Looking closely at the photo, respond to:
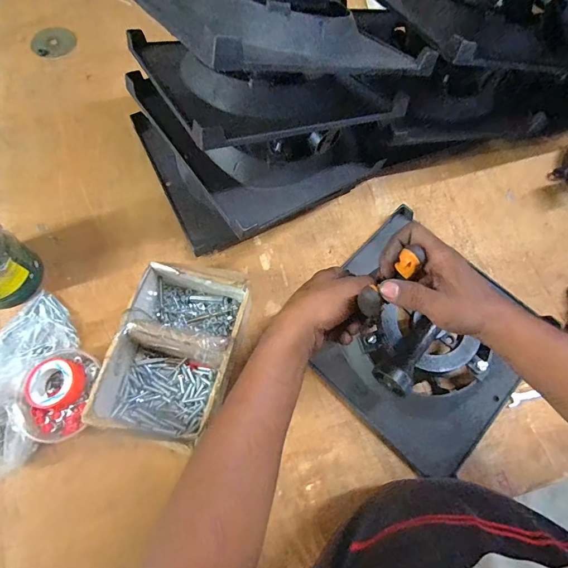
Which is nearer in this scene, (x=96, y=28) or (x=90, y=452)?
(x=90, y=452)

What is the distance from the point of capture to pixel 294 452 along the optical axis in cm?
49.8

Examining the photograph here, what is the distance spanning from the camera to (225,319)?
0.55 metres

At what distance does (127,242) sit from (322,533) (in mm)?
508

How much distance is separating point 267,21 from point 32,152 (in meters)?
0.53

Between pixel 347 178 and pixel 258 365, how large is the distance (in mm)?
396

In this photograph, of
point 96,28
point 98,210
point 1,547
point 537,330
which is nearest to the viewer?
point 537,330

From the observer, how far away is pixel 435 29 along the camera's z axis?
544mm

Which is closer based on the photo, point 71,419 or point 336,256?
point 71,419

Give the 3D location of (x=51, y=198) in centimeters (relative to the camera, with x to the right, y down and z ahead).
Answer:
(-40.2, -14.8, 63.2)

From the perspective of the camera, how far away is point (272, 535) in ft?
1.50

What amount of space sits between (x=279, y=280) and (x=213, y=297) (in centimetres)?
10.8

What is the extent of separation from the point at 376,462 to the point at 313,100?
48.7 centimetres

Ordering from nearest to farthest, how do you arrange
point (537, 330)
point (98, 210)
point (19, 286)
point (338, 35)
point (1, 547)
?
1. point (537, 330)
2. point (338, 35)
3. point (1, 547)
4. point (19, 286)
5. point (98, 210)

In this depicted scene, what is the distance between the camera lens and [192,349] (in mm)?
456

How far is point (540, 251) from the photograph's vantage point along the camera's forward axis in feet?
2.01

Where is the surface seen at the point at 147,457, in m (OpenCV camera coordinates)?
(-0.181, 0.229, 0.485)

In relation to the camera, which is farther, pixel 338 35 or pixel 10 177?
pixel 10 177

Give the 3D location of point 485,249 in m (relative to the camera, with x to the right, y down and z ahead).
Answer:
(0.336, -0.057, 0.611)

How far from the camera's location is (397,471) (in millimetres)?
486

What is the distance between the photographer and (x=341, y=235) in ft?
2.02

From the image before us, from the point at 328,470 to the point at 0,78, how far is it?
36.23 inches

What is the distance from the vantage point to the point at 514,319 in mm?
318
